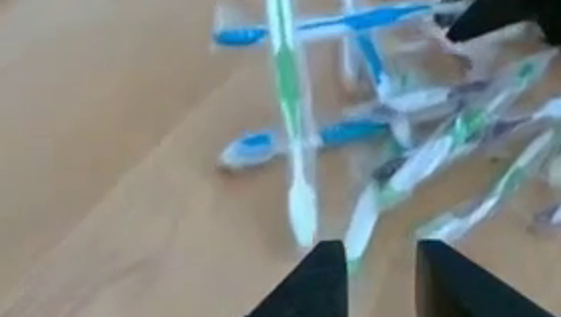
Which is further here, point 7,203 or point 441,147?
point 441,147

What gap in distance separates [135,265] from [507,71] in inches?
11.80

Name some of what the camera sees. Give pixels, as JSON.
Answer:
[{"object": "green toothbrush", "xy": [281, 63]}]

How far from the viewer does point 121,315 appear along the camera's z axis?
27.9 cm

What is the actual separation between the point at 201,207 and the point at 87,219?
0.180ft

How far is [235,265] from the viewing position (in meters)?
0.310

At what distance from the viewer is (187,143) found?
1.178ft

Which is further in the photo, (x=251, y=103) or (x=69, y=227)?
(x=251, y=103)

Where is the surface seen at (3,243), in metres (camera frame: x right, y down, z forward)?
(-0.121, 0.037, 0.290)

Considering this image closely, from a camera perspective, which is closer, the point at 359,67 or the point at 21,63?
the point at 21,63

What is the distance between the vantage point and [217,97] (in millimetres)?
391

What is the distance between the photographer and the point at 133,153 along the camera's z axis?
34.3 centimetres

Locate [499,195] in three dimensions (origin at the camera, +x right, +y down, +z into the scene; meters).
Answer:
(0.133, 0.022, 0.387)

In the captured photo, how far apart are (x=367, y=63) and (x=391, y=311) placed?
0.594ft

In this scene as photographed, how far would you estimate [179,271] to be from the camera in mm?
301

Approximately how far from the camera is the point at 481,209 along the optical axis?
373mm

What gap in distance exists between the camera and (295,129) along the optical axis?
1.261 feet

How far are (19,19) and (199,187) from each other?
0.161 metres
